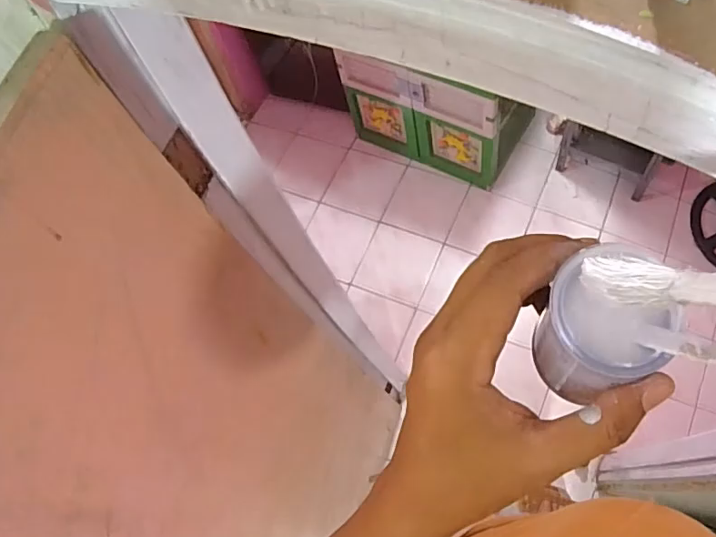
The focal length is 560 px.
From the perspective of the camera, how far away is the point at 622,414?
0.195 meters

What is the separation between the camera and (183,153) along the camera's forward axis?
0.587m

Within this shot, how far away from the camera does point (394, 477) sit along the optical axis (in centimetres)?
25.4

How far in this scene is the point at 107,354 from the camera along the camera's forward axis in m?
0.484

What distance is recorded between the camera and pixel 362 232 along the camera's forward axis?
244.9cm

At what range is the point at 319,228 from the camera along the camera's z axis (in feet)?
7.959

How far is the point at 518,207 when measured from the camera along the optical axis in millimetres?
2384

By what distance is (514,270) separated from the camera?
0.220 m

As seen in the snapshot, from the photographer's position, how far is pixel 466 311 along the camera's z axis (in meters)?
0.223
